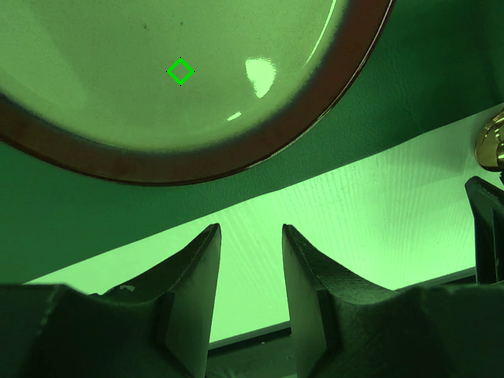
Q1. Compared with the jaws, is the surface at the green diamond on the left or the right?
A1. left

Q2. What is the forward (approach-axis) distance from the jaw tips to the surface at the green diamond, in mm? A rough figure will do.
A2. approx. 53 mm

